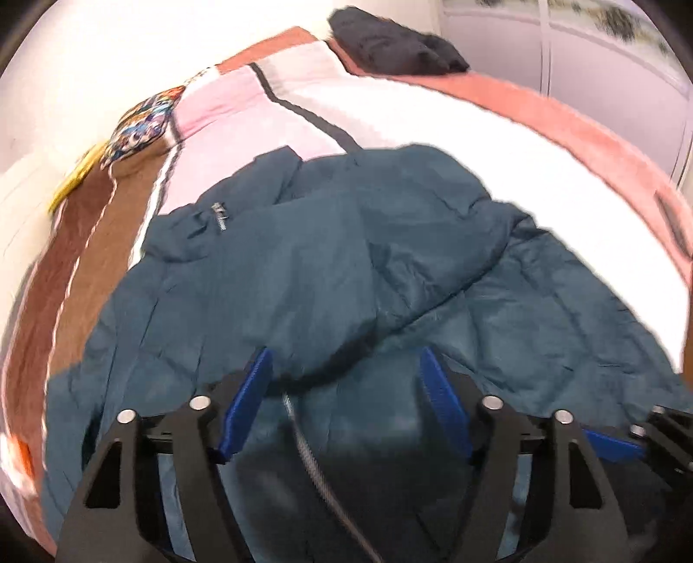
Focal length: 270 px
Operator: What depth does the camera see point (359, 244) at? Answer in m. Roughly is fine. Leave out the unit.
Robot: 0.19
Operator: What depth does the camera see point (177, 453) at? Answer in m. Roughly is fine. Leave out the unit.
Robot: 0.05
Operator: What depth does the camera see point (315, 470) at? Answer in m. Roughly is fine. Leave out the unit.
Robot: 0.13
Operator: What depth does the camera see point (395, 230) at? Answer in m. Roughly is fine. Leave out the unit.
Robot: 0.22
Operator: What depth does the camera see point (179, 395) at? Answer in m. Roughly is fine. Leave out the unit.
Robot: 0.18
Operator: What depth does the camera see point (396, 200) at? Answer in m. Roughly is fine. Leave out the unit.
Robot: 0.25
